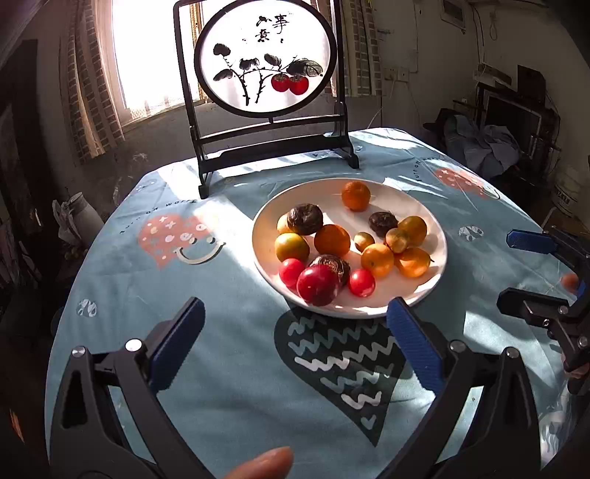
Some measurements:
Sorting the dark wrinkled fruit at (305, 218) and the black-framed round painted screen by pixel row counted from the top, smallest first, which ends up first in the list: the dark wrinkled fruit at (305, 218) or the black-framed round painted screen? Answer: the black-framed round painted screen
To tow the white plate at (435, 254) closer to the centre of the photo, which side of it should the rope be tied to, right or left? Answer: left
